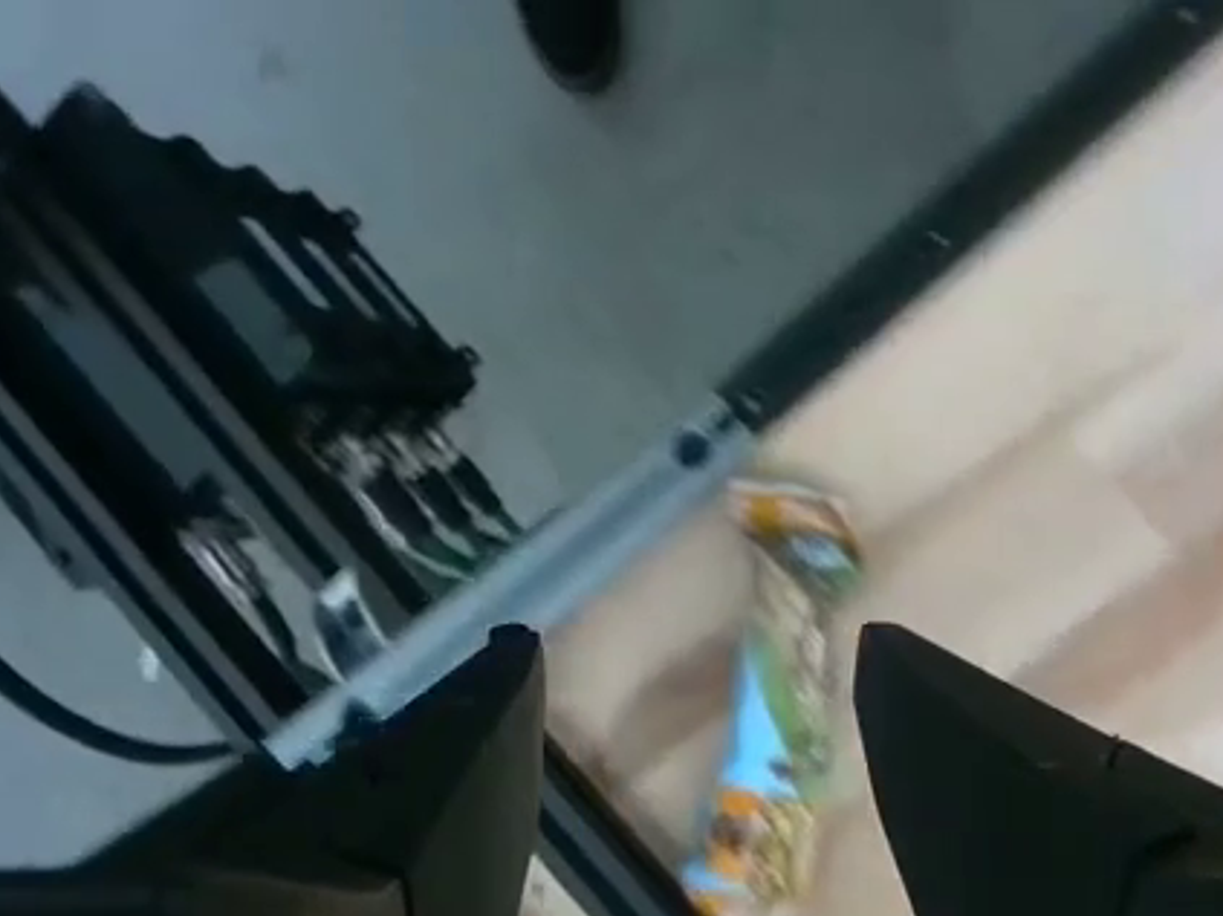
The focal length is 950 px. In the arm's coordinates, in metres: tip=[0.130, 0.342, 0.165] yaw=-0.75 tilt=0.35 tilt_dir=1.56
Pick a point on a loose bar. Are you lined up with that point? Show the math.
Loose bar: at (770, 703)
Spot straight below the gripper: (804, 530)
Offset right in the image ≈ -0.007 m
Offset up in the image ≈ -0.048 m
Image right, in the arm's axes = (cos(yaw), sin(yaw)) = (cos(-0.75), sin(-0.75)) = (0.732, -0.682)
Image up, in the arm's axes = (-sin(yaw), cos(yaw)) = (0.682, 0.732)
Move = offset right * image right + offset up * image up = -0.007 * (0.732, -0.682) + (-0.048) * (0.682, 0.732) = (-0.038, -0.030) m
Goal = tip + move = (0.130, 0.342) + (-0.038, -0.030) = (0.092, 0.312) m
Length of the move = sqrt((-0.038)^2 + (-0.030)^2) = 0.048 m
Lined up (within 0.02 m)? 0.048 >= 0.02, so no
